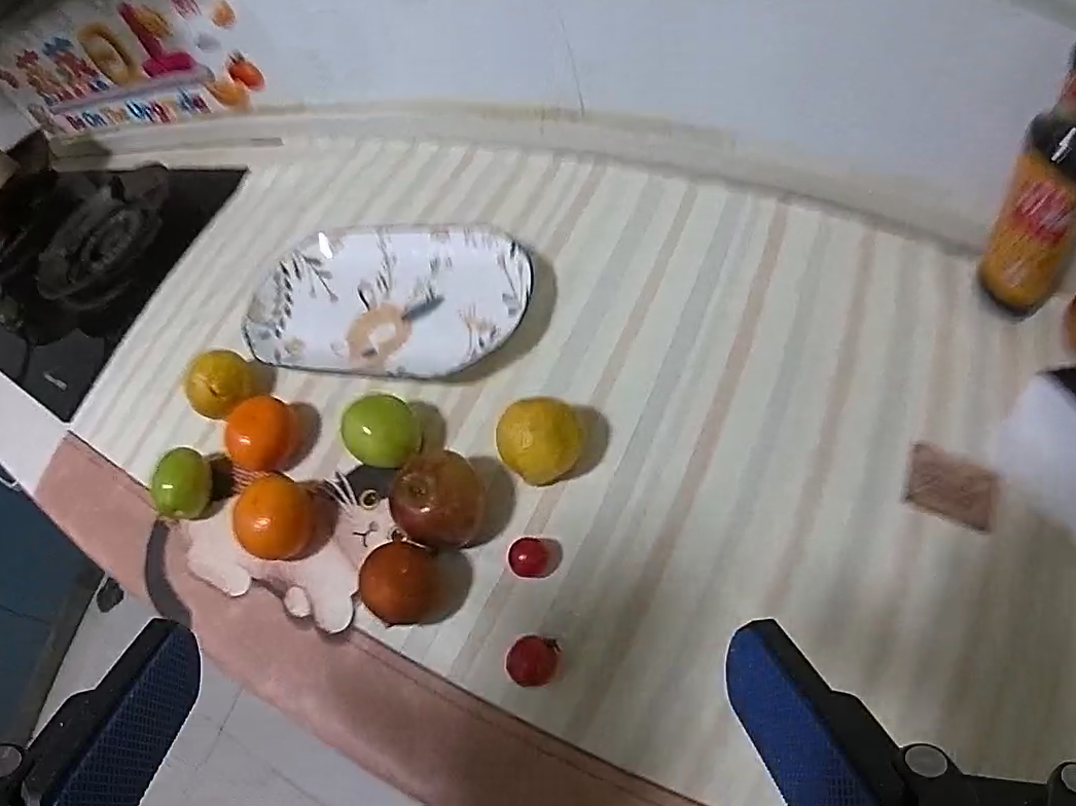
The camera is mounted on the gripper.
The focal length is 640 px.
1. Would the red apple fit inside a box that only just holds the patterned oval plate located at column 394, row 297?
yes
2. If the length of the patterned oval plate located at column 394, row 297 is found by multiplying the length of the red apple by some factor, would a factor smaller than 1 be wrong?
yes
